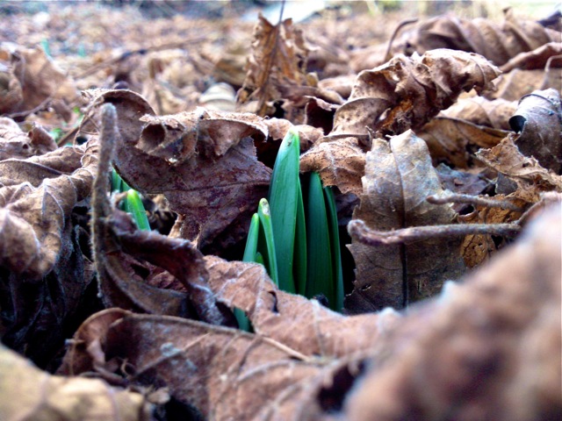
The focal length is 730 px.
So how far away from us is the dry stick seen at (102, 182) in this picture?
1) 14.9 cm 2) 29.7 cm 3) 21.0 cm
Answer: 3
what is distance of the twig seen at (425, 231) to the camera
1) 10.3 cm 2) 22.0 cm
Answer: 2
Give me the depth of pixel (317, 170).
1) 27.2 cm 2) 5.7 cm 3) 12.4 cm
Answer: 1
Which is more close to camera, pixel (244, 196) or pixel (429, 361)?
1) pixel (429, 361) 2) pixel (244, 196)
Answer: 1
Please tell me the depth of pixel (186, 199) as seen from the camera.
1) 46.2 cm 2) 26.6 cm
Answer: 2
